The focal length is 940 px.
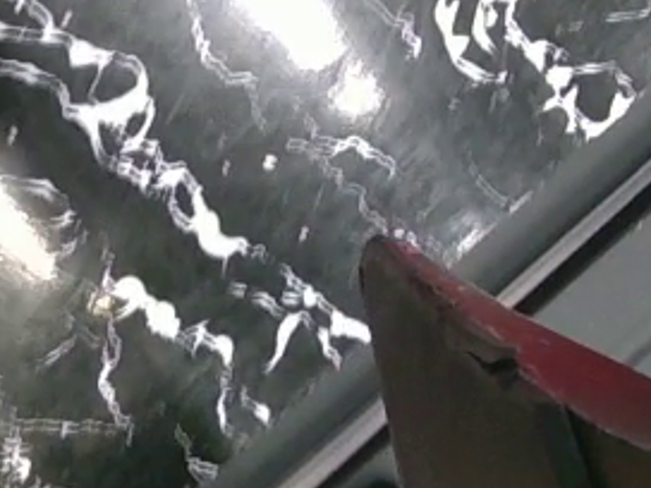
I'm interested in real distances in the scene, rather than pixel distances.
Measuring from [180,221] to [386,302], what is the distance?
0.178 meters

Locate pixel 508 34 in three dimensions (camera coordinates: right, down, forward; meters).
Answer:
(0.062, -0.073, 0.329)

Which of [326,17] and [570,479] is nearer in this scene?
[570,479]

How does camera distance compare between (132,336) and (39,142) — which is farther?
(132,336)

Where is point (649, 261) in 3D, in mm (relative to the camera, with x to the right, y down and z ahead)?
(125, 6, 391)

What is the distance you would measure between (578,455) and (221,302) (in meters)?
0.254

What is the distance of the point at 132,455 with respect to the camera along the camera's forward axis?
13.28 inches

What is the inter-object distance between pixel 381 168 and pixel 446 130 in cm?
2.7

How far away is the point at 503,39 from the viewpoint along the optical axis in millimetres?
329

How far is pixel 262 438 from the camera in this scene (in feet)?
1.170

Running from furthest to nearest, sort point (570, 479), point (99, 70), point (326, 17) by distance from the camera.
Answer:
point (326, 17), point (99, 70), point (570, 479)

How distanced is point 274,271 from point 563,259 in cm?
11.9

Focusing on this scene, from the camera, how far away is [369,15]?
0.306m

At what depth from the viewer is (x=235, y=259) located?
322 mm

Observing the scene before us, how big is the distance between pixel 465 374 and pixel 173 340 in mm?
230

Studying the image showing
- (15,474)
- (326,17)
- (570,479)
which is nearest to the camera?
(570,479)

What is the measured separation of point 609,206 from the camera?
37.7cm

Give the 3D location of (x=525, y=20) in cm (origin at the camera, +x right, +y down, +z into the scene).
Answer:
(6.8, -7.8, 32.9)

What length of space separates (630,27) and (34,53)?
21.2cm

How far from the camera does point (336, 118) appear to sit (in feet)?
1.036

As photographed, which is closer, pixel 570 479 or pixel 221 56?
pixel 570 479

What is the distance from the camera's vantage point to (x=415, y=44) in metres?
0.317

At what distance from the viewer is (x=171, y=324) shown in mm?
322
